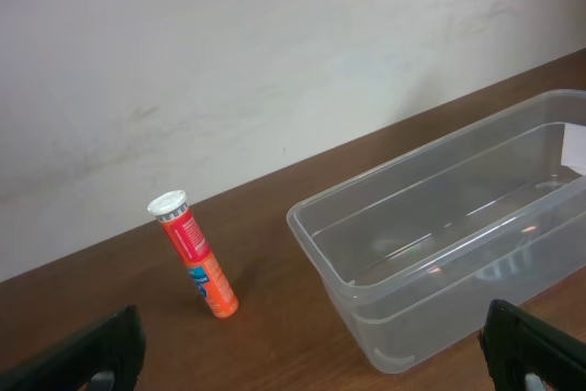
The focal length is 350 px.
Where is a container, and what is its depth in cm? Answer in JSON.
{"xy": [459, 228], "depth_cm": 37.2}
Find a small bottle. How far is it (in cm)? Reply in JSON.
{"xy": [169, 210], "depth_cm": 29.1}
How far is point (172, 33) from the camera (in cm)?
50.3
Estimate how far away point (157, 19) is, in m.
0.490
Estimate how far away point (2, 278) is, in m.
0.563
